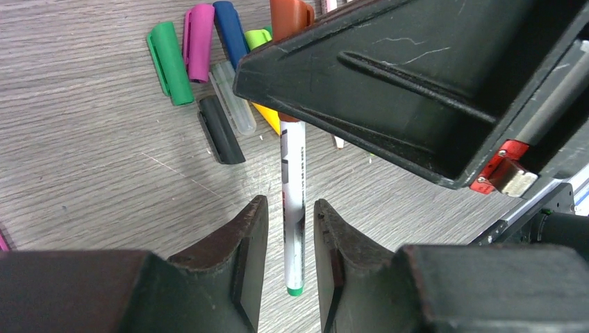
I need to know whether the purple cap at (199,20) is less than 25 centimetres from the hand's fingertips. Format: JSON
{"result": true}
I need to know whether the white marker at (291,128) is less than 10 centimetres from the hand's fingertips. Format: JSON
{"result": true}
I need to know whether the green cap at (162,41) is less than 4.7 centimetres from the hand's fingertips. Format: JSON
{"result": false}
